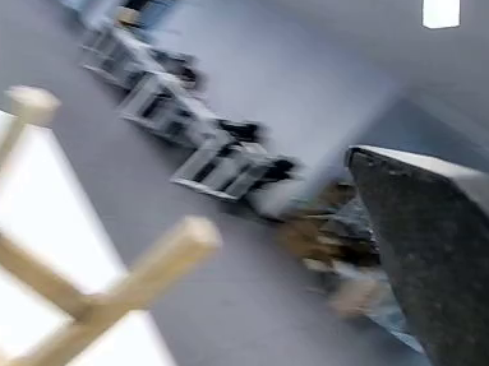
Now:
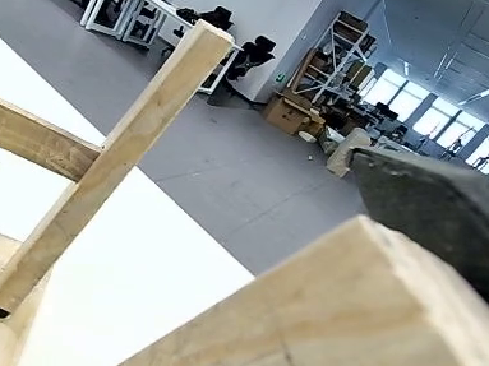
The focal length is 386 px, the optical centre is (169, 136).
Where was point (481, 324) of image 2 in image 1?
on the gripper
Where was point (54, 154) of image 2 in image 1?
[56, 292]
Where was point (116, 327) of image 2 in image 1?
out of view
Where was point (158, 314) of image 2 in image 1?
out of view
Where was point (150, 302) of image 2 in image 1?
out of view
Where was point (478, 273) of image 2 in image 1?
on the gripper
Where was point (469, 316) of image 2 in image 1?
on the gripper
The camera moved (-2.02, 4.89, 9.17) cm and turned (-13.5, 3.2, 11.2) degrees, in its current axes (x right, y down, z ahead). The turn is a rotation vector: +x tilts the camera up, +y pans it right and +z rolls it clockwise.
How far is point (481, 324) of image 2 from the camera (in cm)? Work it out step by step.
Same point in image 1: it moves with the camera, so can't triangulate
Depth ≈ 4.6 cm
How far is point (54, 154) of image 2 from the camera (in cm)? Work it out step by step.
Same point in image 1: (56, 292)
Lens distortion: small
Corrected for the turn = (56, 292) rotated by (13.5, -3.2, -11.2) degrees = (63, 215)
Shift in y = 215 − 154 = 61 px
Pixels from centre = 215 − 136 = 79 px
Depth = (focal length × move down − pixels from centre × move ahead) ÷ shift = (386 × 4.89 − 79 × 9.17) ÷ 61 = (1887.54 − 724.43) ÷ 61 = 1163.11 ÷ 61 = 19.1 cm
